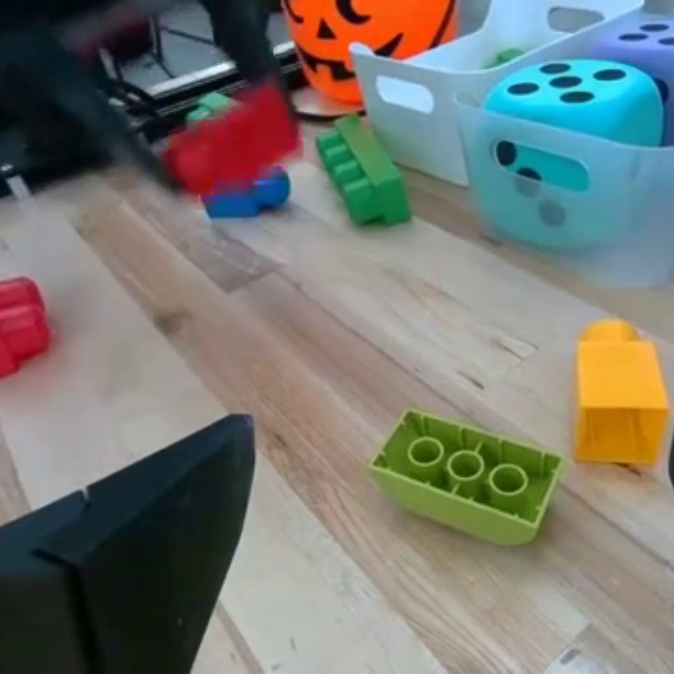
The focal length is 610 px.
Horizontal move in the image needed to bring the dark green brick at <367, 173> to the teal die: right.
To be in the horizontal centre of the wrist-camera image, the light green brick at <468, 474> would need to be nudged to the left.
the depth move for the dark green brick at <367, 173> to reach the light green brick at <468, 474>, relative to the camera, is closer
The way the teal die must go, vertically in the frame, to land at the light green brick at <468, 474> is down.
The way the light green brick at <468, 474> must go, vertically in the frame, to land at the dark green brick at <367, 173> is up.
